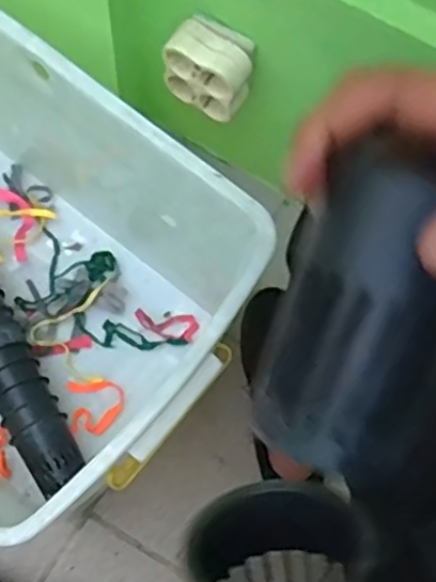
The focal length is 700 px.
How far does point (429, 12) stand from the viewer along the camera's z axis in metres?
0.647

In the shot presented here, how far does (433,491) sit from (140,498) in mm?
477

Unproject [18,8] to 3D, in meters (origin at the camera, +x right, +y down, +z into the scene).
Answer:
(-0.224, -0.305, 0.832)

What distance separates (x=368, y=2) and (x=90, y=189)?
1.309ft

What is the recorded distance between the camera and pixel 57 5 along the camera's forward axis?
0.793m

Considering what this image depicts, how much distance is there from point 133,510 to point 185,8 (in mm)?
554

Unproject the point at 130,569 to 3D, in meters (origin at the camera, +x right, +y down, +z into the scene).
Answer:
(-0.103, 0.331, 0.776)

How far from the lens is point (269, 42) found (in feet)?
2.496

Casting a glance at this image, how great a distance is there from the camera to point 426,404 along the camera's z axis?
0.403m

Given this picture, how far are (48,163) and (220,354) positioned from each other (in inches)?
15.73

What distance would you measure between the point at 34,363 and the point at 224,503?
0.544 m

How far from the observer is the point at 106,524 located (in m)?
0.795

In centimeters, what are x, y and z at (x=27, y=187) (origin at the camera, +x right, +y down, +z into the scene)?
(-24.7, -12.6, 92.0)

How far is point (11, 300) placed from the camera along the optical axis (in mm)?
863

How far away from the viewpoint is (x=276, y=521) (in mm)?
306

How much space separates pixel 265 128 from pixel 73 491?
0.494 meters

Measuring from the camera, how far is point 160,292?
870 mm

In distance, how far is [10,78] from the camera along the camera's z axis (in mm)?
756
